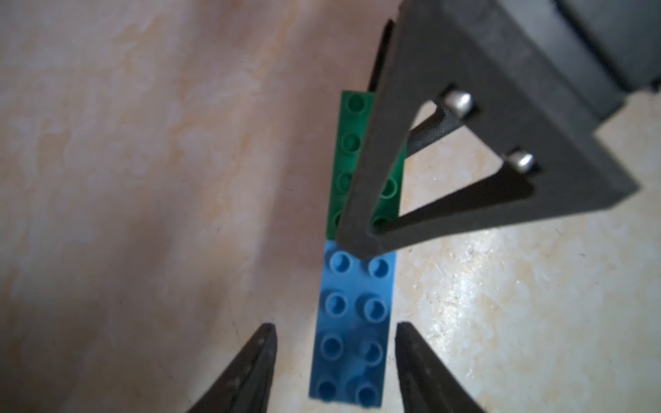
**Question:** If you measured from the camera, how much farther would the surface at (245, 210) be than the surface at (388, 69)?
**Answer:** The distance from the camera to the surface at (245, 210) minus the distance to the surface at (388, 69) comes out to 132 mm.

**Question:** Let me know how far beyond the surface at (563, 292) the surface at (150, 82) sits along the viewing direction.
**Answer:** The surface at (150, 82) is more remote from the camera than the surface at (563, 292) by 29 mm.

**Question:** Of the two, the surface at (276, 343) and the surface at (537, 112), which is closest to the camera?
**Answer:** Of the surface at (276, 343) and the surface at (537, 112), the lower depth value goes to the surface at (537, 112).

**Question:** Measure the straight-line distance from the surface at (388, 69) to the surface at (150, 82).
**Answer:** As the crow flies, the surface at (388, 69) to the surface at (150, 82) is 233 mm.

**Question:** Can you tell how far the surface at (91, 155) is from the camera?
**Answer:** The distance from the camera to the surface at (91, 155) is 192 mm.

